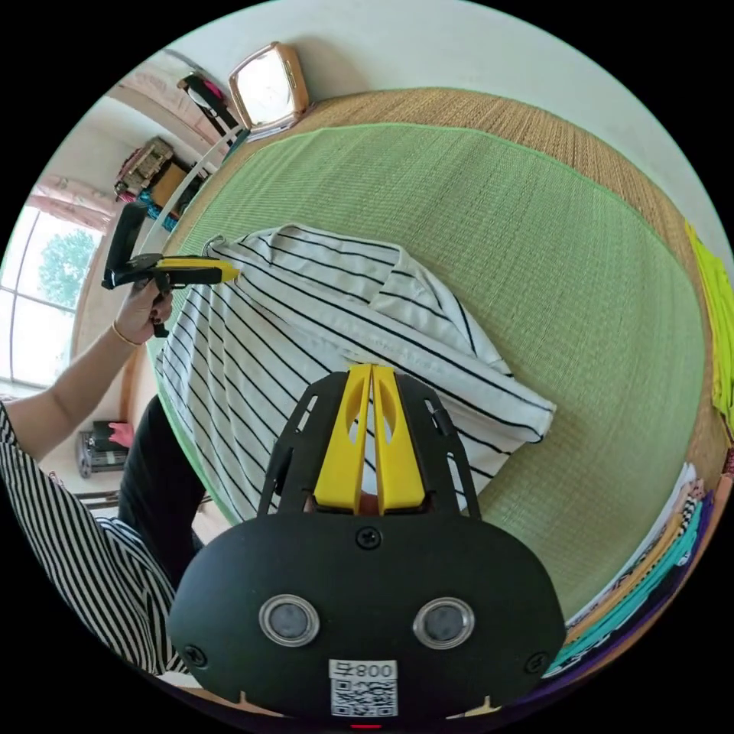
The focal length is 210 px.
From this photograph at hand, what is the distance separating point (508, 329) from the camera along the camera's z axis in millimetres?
166

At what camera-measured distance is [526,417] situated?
13.7cm

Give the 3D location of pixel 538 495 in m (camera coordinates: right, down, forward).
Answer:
(0.153, 0.108, 0.135)

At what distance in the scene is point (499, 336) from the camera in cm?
16.8

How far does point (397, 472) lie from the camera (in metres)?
0.067

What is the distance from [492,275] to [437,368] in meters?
0.111

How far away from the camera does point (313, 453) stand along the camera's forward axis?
0.232 feet

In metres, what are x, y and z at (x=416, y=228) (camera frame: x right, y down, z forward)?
(0.055, -0.162, 0.204)

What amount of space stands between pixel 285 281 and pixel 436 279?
179 mm

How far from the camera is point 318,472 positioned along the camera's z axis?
0.065m

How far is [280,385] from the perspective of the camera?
222 millimetres

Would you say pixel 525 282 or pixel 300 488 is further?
pixel 525 282

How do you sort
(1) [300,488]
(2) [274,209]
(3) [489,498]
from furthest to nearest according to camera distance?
(2) [274,209] > (3) [489,498] > (1) [300,488]

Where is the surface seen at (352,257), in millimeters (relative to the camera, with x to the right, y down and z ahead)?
(-16, -129, 215)

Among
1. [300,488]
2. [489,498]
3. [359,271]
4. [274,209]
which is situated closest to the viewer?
[300,488]

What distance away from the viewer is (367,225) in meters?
0.224

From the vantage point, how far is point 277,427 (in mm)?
218

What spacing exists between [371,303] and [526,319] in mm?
147

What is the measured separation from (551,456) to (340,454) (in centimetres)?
18.9

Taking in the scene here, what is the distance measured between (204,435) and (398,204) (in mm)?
411

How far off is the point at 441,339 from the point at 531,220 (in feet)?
0.621

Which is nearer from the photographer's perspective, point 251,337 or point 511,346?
point 511,346
